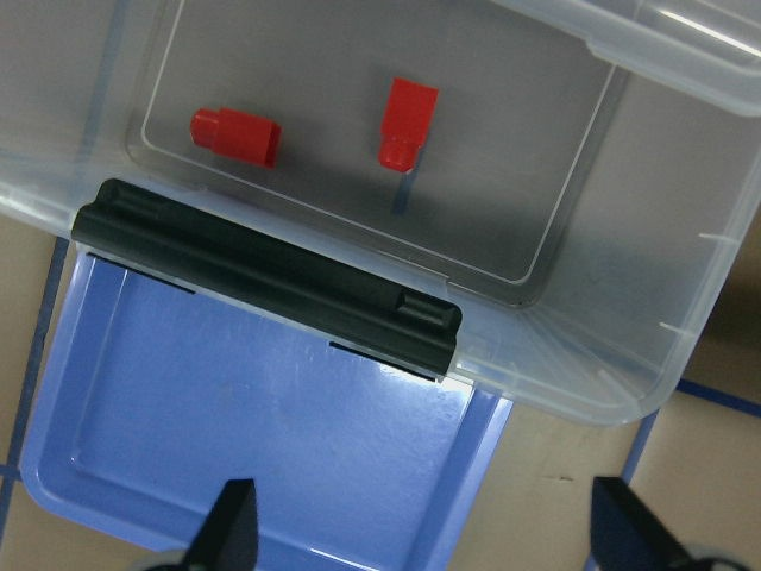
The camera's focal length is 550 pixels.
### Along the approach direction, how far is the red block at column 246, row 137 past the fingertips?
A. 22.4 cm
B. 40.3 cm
A.

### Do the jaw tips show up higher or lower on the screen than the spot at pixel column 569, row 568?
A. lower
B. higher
B.

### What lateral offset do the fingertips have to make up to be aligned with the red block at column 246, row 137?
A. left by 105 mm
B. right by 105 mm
A.

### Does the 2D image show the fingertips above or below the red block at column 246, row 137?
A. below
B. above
A.

